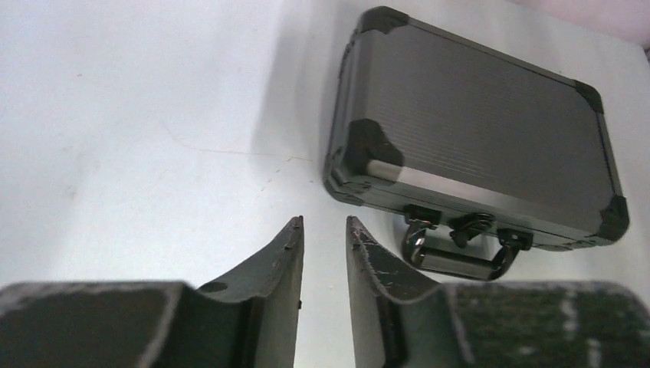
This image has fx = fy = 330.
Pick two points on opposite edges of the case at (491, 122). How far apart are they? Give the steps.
True size: about 21.6 cm
Edge pixels: (452, 227), (516, 59)
Size in the image = sqrt((516 - 452)^2 + (227 - 59)^2) = 180 px
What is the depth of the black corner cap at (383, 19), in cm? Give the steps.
True size: about 5.5 cm
Edge pixels: (359, 19), (408, 19)
Size in the image = 408 - 359 = 49 px
Distance from the camera = focal length * true size / size in the image = 330 * 5.5 / 49 = 37.0 cm
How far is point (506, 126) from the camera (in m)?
0.35
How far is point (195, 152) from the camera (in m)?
0.34
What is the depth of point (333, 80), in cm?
42.8
